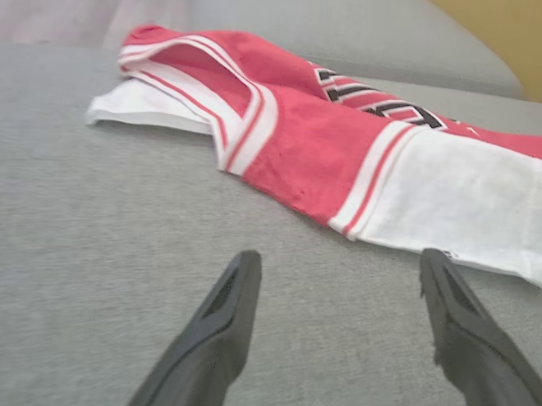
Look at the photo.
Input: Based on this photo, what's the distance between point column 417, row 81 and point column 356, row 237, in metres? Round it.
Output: 0.49 m
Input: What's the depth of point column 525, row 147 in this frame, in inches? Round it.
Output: 12 in
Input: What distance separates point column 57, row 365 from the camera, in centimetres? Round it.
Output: 16 cm
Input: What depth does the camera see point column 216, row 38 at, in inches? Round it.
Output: 12 in
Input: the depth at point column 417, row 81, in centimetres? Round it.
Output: 62 cm
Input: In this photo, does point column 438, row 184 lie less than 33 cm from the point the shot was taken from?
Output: Yes
